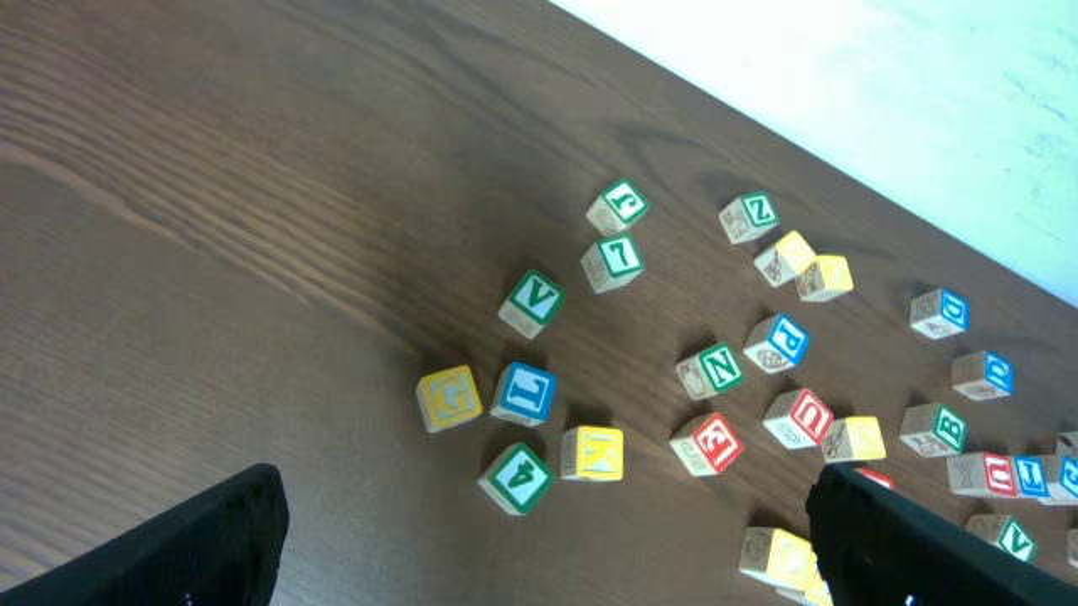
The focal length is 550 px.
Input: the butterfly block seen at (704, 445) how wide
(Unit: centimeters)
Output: 3.9 centimeters
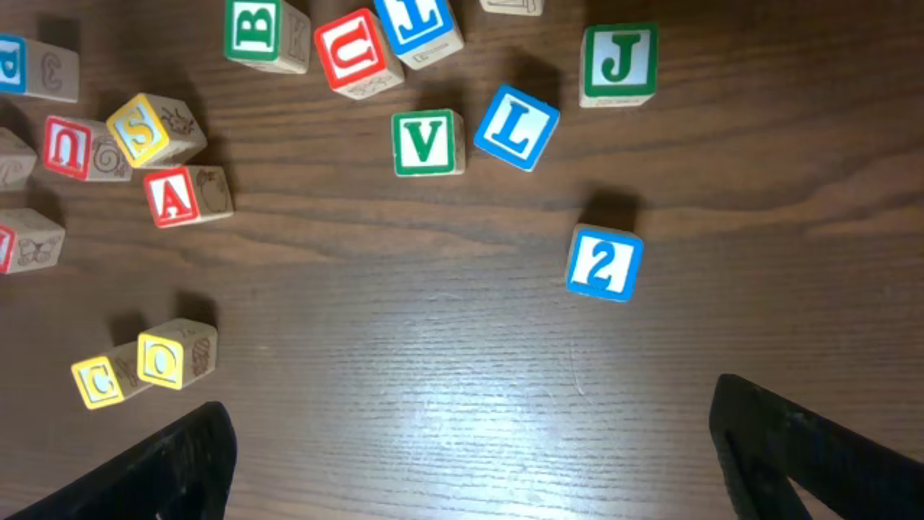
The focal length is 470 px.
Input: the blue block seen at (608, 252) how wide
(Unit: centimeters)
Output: 3.0 centimeters
